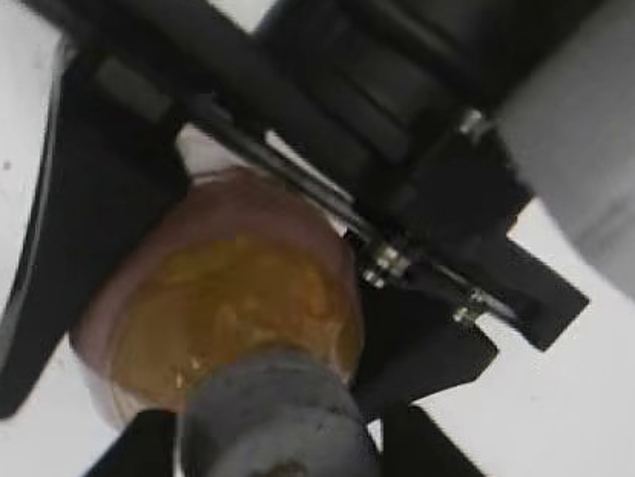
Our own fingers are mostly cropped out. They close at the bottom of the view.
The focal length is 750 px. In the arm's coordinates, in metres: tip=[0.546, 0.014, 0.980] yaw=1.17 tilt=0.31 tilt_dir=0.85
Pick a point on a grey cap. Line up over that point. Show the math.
Grey cap: pixel (281, 470)
Where the gripper would land: (281, 468)
Gap right in the picture: about -0.005 m
Gap up in the picture: about 0.013 m
Picture right, in the arm's axes = (cos(yaw), sin(yaw)) = (cos(1.17), sin(1.17)) = (0.390, 0.921)
Picture up, in the arm's axes = (-sin(yaw), cos(yaw)) = (-0.921, 0.390)
Move = gap right * picture right + gap up * picture up = -0.005 * (0.390, 0.921) + 0.013 * (-0.921, 0.390) = (-0.014, 0.000) m
Goal = tip + move = (0.546, 0.014) + (-0.014, 0.000) = (0.532, 0.014) m
Length of the move = sqrt((-0.014)^2 + 0.000^2) = 0.014 m
Lined up before moving (within 0.02 m)? 0.014 < 0.02, so yes
